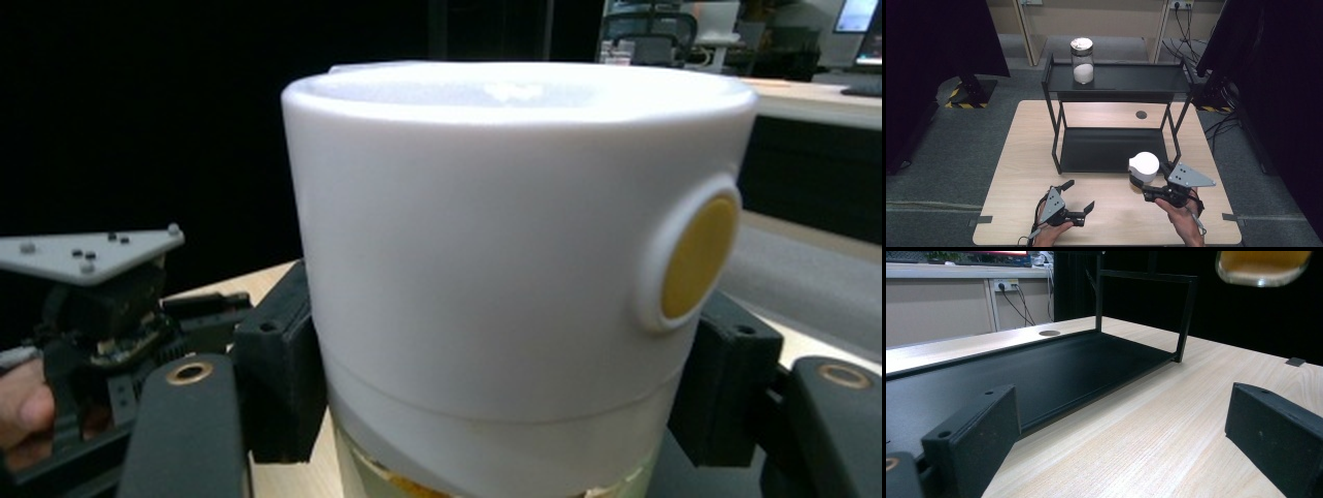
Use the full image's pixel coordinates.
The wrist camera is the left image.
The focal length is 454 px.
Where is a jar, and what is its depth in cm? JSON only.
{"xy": [500, 258], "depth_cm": 4.9}
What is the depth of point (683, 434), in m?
0.082
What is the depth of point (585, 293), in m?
0.051
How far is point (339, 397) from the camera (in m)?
0.071
